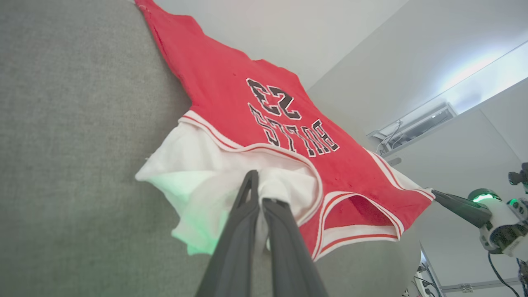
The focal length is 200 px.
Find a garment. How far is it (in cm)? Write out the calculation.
Position in the image: (253, 111)
Edges: (154, 38), (389, 240)
Size in the image = sqrt((389 - 154)^2 + (240 - 38)^2) = 310 px
Real size: about 38.5 cm
Distance = focal length * real size / size in the image = 200 * 38.5 / 310 = 24.8 cm
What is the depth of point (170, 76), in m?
0.228
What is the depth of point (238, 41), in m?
0.545
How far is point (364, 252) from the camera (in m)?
0.305
